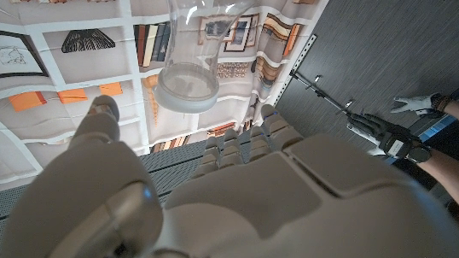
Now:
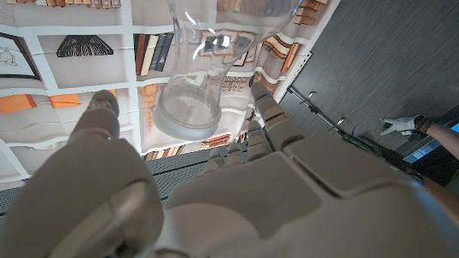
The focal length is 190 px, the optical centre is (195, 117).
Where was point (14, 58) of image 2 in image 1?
[23, 56]
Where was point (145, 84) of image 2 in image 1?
[148, 75]
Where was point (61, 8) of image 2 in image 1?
[62, 4]
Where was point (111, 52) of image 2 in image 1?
[113, 45]
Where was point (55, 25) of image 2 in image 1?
[58, 21]
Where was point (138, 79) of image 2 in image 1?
[141, 71]
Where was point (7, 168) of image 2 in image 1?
[23, 164]
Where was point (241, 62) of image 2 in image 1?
[241, 47]
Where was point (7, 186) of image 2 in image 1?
[24, 182]
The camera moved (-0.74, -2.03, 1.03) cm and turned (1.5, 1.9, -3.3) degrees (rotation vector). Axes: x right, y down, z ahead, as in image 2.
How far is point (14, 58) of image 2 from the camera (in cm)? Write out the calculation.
Same point in image 1: (23, 56)
Lens distortion: small, but non-square pixels can throw off triangulation
Depth ≈ 39.4 cm
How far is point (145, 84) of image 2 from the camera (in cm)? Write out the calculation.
Same point in image 1: (148, 75)
Lens distortion: small
With the camera's turn undone = (148, 75) rotated by (-1.5, -1.9, 3.3) degrees = (144, 77)
Parallax in y = 77 - 84 = -7 px, too small to triangulate
Depth ≈ 54.3 cm
